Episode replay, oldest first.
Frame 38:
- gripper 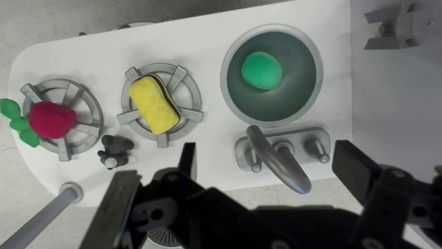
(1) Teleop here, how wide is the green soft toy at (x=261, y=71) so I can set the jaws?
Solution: 0.067 m.
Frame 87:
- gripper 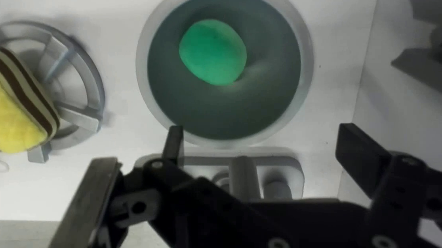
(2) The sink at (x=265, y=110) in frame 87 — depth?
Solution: 0.283 m.
